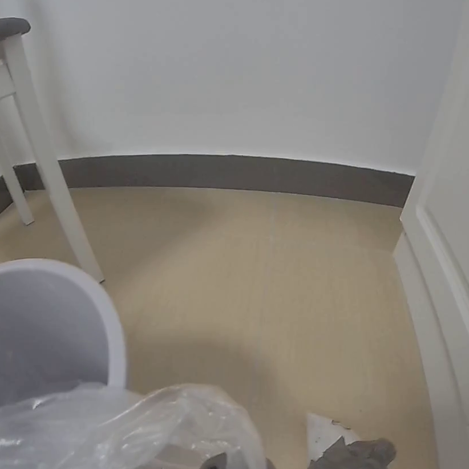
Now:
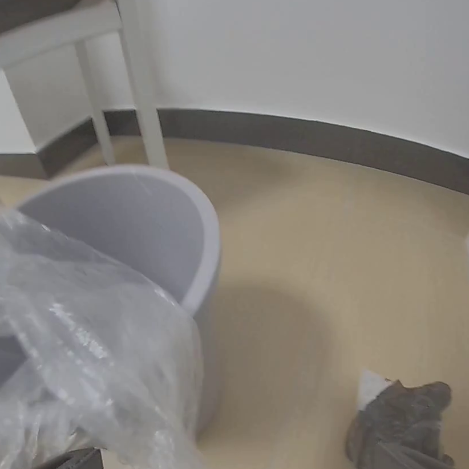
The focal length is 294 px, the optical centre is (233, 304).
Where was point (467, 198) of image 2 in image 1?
[390, 210]
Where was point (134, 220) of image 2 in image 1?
[43, 314]
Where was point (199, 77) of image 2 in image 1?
[109, 123]
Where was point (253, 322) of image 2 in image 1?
[191, 382]
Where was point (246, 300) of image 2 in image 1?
[181, 360]
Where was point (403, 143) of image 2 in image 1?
[319, 166]
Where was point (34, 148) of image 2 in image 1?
out of view
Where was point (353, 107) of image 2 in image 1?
[266, 137]
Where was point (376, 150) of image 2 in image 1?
[294, 176]
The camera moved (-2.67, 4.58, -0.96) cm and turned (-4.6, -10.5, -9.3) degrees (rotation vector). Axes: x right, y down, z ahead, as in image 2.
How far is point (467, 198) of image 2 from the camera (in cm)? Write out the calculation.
In image 1: (390, 210)
Lens distortion: too large to triangulate
Depth by eye ≈ 58.9 cm
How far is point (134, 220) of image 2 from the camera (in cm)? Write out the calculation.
In image 1: (43, 314)
Lens distortion: too large to triangulate
Depth by eye ≈ 27.1 cm
